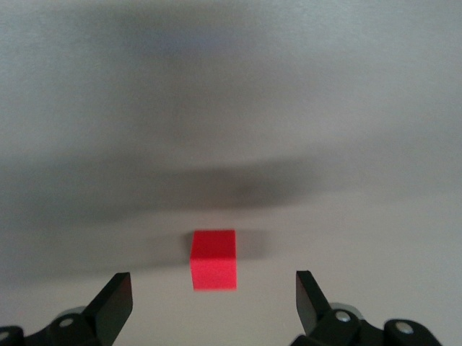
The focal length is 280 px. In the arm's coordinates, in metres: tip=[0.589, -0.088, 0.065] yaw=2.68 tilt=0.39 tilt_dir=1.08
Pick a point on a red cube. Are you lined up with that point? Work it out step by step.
Red cube: at (212, 259)
Where the gripper would land: (219, 206)
Gap right in the image ≈ -0.005 m
Gap up in the image ≈ -0.027 m
Image right, in the arm's axes = (cos(yaw), sin(yaw)) = (cos(2.68), sin(2.68)) = (-0.895, 0.445)
Image up, in the arm's axes = (-sin(yaw), cos(yaw)) = (-0.445, -0.895)
Move = gap right × image right + gap up × image up = -0.005 × (-0.895, 0.445) + (-0.027) × (-0.445, -0.895) = (0.016, 0.022) m
Target = tip + move = (0.589, -0.088) + (0.016, 0.022) = (0.605, -0.066) m
Length of the move = √(0.016² + 0.022²) = 0.027 m
Lined up (within 0.02 m)? 0.027 ≥ 0.02, so no
